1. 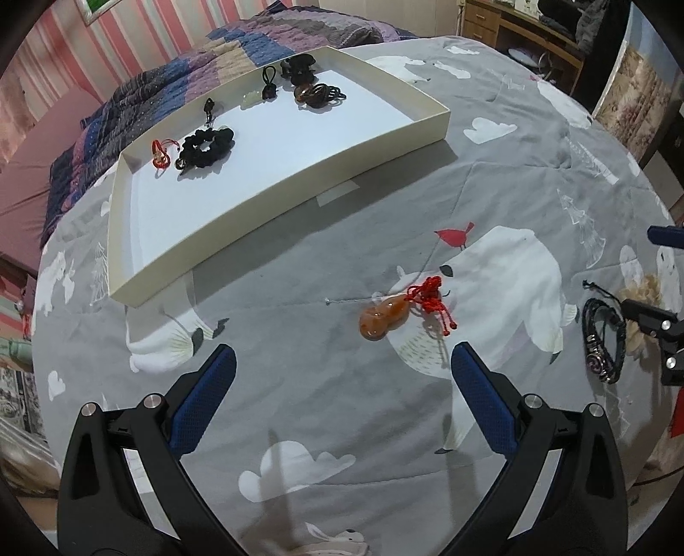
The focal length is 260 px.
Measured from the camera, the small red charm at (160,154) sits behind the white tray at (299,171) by 7.9 cm.
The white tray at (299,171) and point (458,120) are 18.8 cm apart.
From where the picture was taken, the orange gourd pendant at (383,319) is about 15.4 cm away.
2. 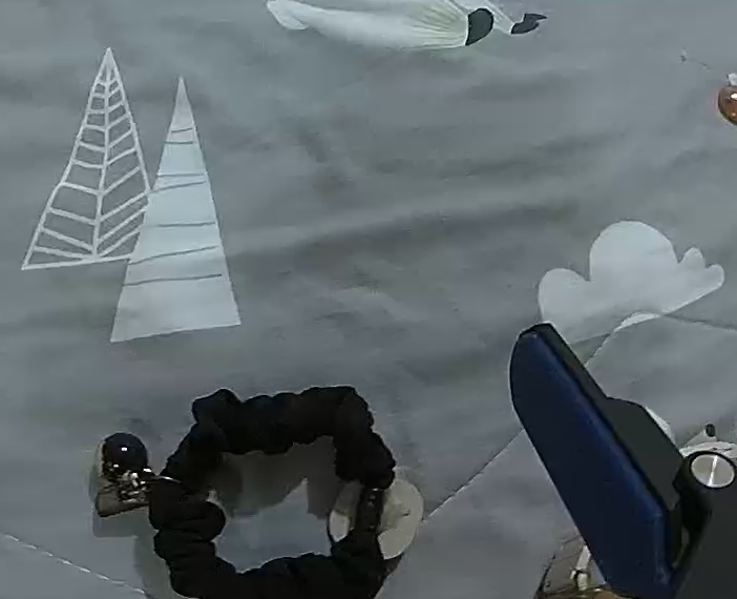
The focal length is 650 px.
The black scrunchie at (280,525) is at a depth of 16.0 cm.
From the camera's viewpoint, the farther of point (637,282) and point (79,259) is point (637,282).
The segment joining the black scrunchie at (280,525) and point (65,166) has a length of 12.1 cm.
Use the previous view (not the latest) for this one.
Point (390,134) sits 17.9 cm from the camera.
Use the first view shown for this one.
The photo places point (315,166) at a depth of 17.1 cm.
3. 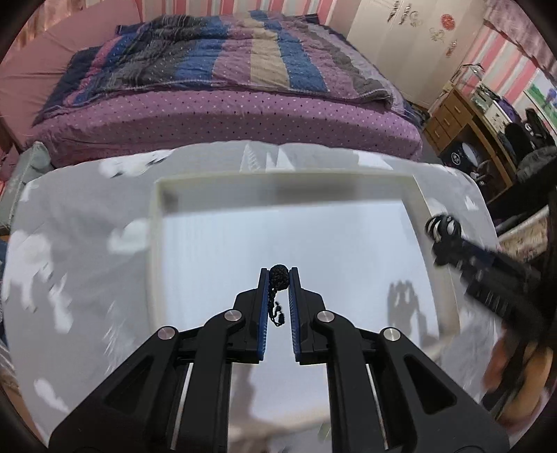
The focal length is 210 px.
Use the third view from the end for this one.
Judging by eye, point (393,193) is 19.5 cm from the camera.
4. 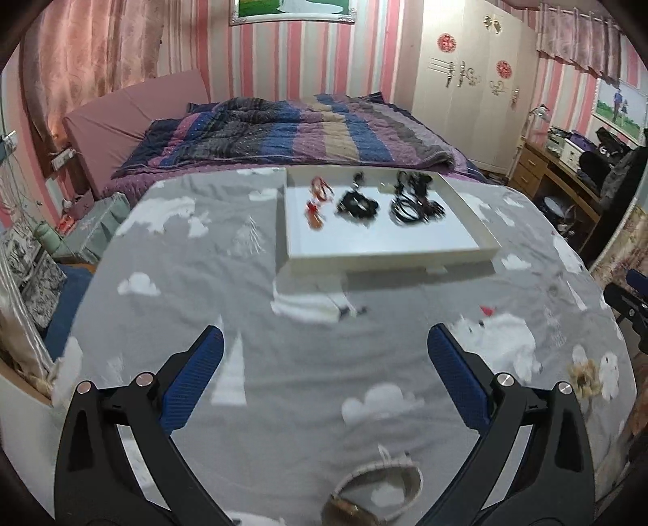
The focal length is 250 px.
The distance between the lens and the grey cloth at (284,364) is 22.5 cm.
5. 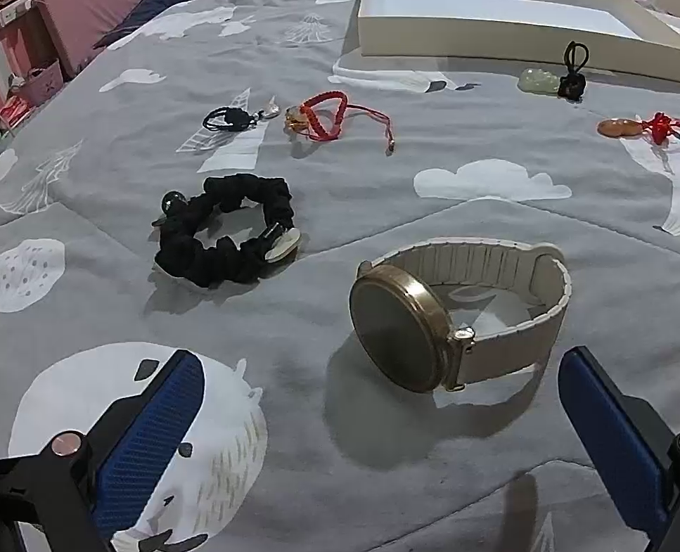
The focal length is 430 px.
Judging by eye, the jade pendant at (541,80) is 26.5 cm from the camera.
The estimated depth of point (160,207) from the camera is 21.8 cm.
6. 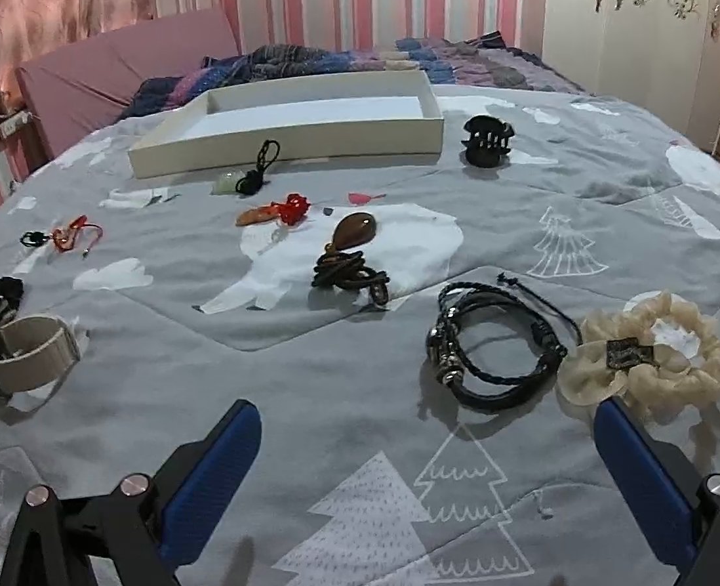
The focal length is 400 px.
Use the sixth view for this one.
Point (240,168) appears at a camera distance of 36.5 cm.
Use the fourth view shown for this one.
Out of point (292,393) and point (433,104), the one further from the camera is point (433,104).
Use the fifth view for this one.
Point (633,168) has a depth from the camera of 20.5 cm.
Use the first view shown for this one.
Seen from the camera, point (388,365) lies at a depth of 14.8 cm.
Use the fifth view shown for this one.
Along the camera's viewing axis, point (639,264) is 16.3 cm out.
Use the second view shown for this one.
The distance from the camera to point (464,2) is 23.0 cm.
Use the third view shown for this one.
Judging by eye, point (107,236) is 17.5 cm from the camera.
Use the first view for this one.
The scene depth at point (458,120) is 22.7 cm.
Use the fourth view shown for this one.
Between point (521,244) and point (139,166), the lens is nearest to point (521,244).
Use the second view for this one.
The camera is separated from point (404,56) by 21.5 cm.
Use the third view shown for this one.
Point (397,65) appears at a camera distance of 162.8 cm.
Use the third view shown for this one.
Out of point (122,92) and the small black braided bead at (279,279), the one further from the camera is point (122,92).
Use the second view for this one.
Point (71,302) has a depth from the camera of 16.5 cm.
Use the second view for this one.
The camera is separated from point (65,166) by 17.6 cm.
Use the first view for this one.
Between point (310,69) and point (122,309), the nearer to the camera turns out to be point (122,309).
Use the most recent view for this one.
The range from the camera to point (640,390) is 12.4 cm.
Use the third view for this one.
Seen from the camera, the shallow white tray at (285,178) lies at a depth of 22.0 cm.
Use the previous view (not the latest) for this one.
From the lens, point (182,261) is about 17.3 cm away.
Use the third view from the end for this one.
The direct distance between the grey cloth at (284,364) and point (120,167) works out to 157.5 cm.
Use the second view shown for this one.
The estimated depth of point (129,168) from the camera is 18.0 cm.
